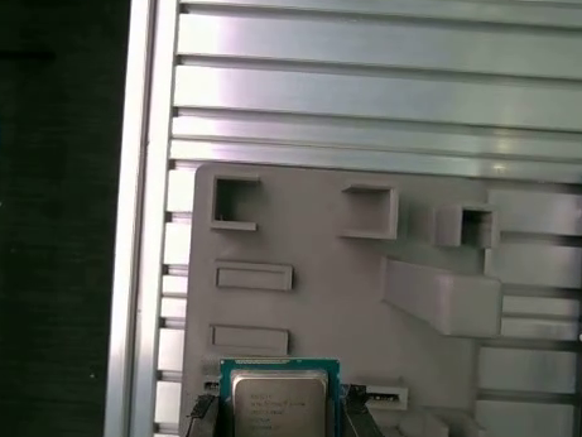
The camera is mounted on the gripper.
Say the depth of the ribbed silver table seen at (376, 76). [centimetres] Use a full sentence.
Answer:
In this image, the depth of the ribbed silver table seen at (376, 76) is roughly 39.0 cm.
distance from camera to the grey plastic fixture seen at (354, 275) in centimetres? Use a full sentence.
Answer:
The camera depth at the grey plastic fixture seen at (354, 275) is 37.5 cm.
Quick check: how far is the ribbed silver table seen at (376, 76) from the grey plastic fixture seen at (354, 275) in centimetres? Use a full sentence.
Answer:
The distance separating the ribbed silver table seen at (376, 76) and the grey plastic fixture seen at (354, 275) is roughly 15.3 cm.
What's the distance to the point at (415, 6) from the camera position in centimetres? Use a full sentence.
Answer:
The range from the camera to the point at (415, 6) is 39.2 cm.
